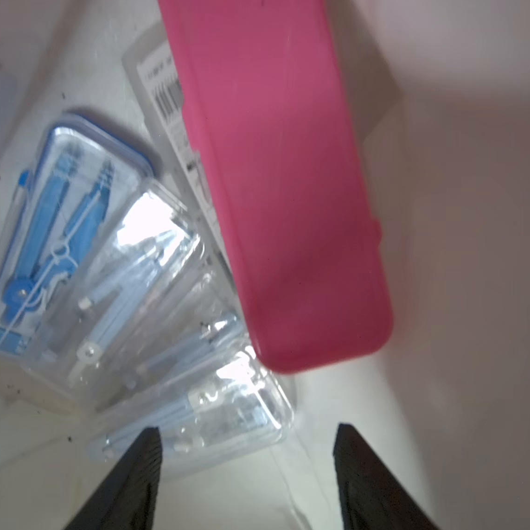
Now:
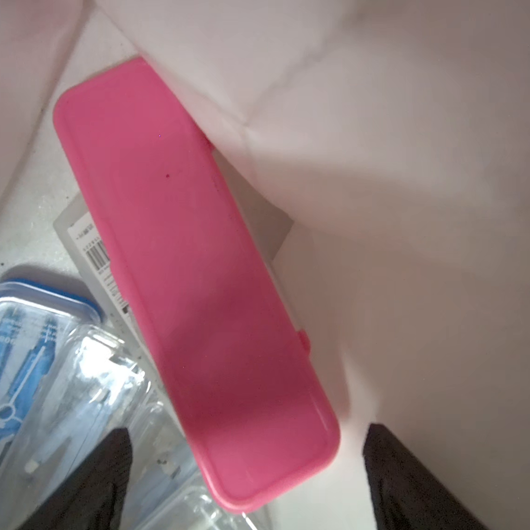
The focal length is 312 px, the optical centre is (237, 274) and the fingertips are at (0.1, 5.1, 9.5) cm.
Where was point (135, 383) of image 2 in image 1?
[190, 246]
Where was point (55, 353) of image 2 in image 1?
[110, 202]
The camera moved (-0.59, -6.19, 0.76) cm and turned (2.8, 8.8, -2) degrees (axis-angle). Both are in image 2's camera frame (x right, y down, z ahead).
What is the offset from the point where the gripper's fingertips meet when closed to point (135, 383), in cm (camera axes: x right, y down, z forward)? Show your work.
Same point in image 1: (190, 246)
Lens distortion: small
Without the rotation = (190, 246) rotated by (-2.8, -8.8, 2) degrees = (140, 258)
Disparity in y = 258 - 383 = -125 px
Pixels from centre = 258 - 274 = -16 px
Depth = (focal length · move down - pixels from centre · move ahead) / disparity = (312 · (-6.19) - (-16) · 0.76) / (-125) = (-1931.28 - (-12.16)) / (-125) = -1919.12 / (-125) = 15.4 cm
Right of the camera ≈ -5.1 cm
Down from the camera ≈ 5.0 cm
From the fingertips = (right, down, depth) - fingertips = (-5.1, 5.0, 15.4) - (0.1, 5.1, 9.5) = (-5.2, -0.1, 5.9) cm
Between the fingers? no
